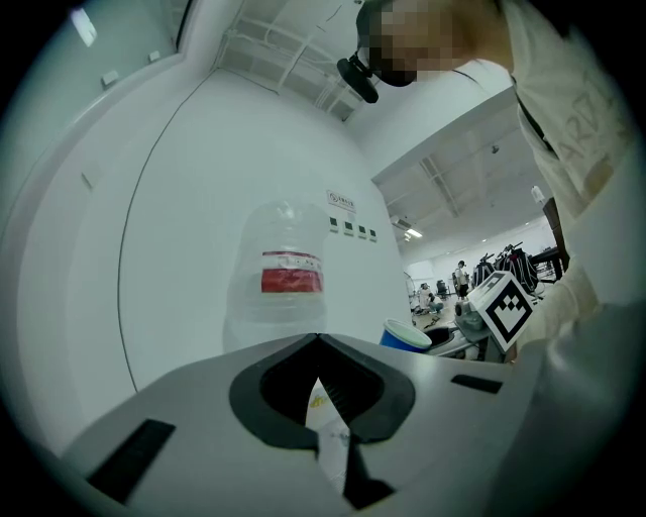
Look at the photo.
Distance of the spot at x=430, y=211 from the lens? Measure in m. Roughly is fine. 4.10 m
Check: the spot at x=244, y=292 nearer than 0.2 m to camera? no
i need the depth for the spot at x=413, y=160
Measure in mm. 1263 mm
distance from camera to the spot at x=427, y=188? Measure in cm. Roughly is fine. 320 cm
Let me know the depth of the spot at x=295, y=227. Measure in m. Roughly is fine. 0.41 m
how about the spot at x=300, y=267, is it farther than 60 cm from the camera no
